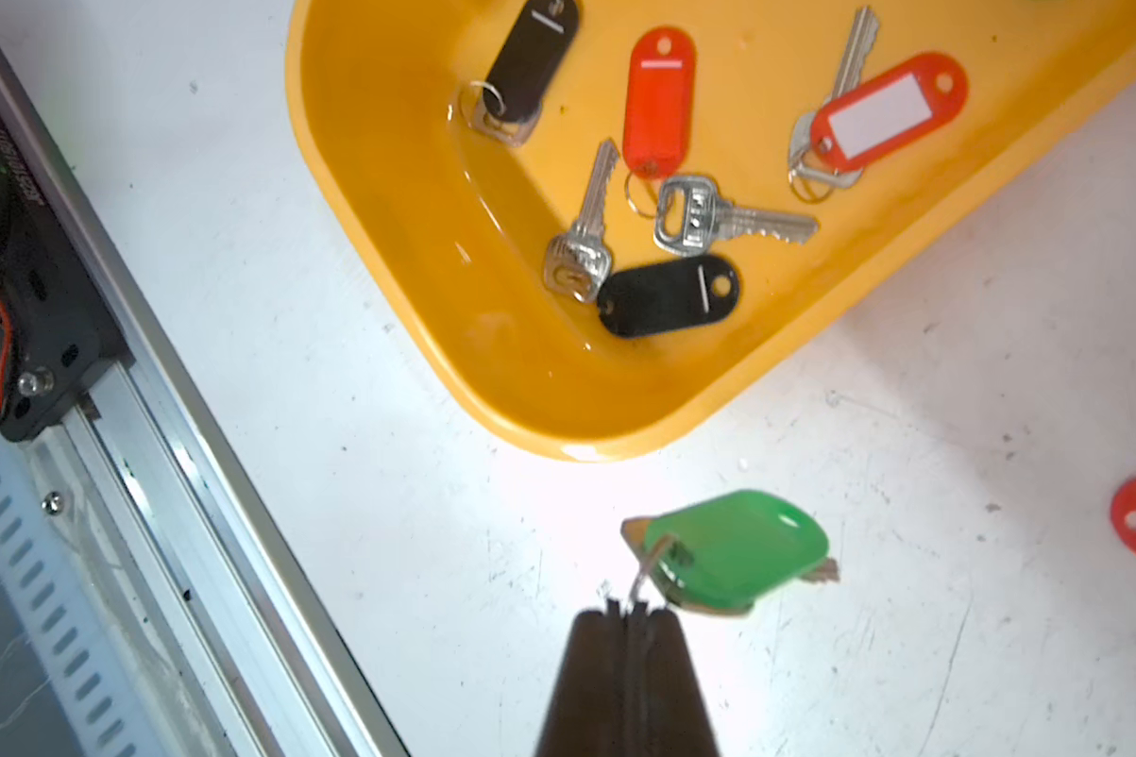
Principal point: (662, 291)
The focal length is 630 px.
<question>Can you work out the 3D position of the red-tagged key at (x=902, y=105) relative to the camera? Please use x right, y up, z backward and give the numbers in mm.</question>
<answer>[81, 54, -198]</answer>
